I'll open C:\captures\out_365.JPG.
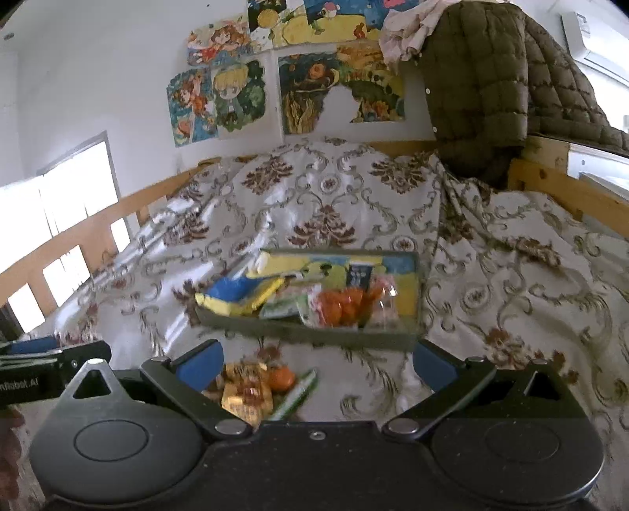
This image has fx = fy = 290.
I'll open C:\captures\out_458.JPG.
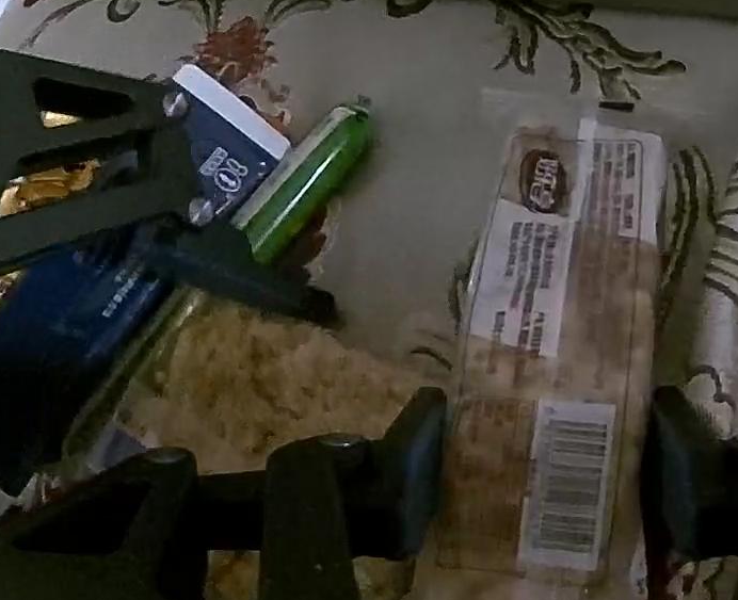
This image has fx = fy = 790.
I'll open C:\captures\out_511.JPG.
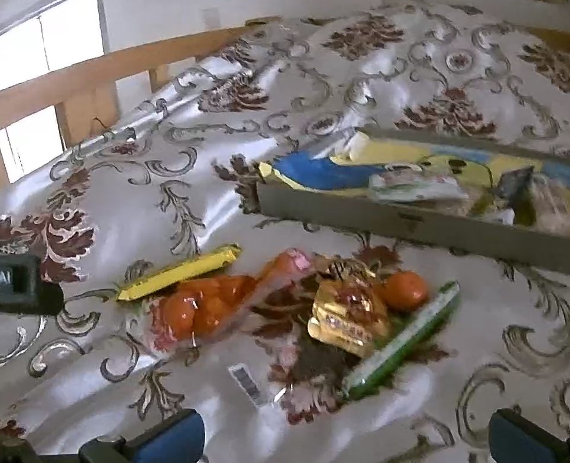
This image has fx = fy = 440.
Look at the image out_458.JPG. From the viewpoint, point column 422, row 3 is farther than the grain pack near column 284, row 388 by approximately 0.064 m.
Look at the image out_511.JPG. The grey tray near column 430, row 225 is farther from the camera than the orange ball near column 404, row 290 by 0.050 m.
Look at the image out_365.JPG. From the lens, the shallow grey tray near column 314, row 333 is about 0.406 m away.
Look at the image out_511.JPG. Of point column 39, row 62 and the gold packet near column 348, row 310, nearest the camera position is the gold packet near column 348, row 310.
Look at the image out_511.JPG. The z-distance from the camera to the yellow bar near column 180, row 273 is 0.327 m.
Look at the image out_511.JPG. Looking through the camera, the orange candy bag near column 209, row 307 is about 0.297 m away.
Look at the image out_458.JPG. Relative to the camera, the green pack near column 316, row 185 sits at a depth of 0.234 m.
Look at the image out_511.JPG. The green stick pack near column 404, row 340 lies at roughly 0.281 m from the camera.
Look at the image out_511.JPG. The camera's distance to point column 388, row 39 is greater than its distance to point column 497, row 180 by 0.299 m.
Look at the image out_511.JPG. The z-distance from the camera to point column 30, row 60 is 1.698 m.
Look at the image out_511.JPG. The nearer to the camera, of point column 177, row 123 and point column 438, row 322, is point column 438, row 322.
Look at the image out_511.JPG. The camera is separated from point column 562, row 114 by 0.626 m.
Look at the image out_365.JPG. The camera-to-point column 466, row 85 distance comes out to 0.661 m.
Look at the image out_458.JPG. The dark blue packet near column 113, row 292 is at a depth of 0.226 m.
